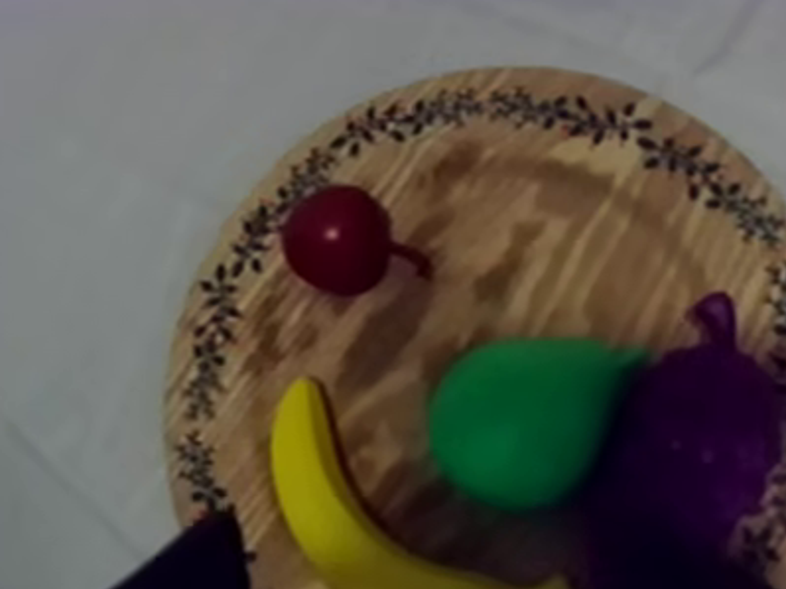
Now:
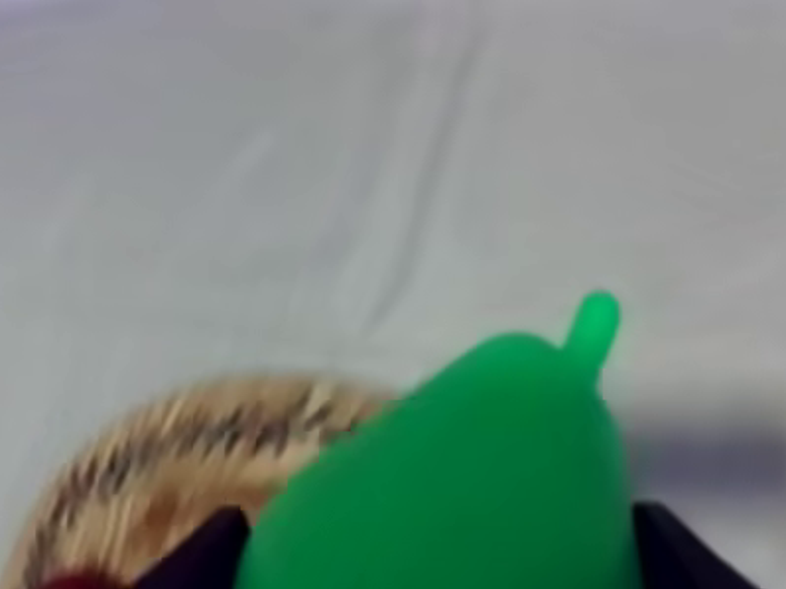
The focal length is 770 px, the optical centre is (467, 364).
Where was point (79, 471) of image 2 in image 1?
[373, 113]
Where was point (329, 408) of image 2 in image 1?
[648, 120]
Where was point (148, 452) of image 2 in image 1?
[455, 111]
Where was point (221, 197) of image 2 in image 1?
out of view
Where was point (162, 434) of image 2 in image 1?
[474, 99]
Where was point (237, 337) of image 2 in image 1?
[566, 42]
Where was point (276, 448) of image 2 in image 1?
[587, 138]
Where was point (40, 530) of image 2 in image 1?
[311, 158]
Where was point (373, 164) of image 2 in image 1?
out of view
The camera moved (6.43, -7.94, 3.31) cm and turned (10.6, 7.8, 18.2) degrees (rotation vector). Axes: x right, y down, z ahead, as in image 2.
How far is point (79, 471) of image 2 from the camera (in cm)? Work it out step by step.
Same point in image 1: (373, 113)
Lens distortion: too large to triangulate
Depth ≈ 32.8 cm
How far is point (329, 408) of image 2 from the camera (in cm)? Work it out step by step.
Same point in image 1: (648, 120)
Lens distortion: too large to triangulate
Depth ≈ 31.4 cm
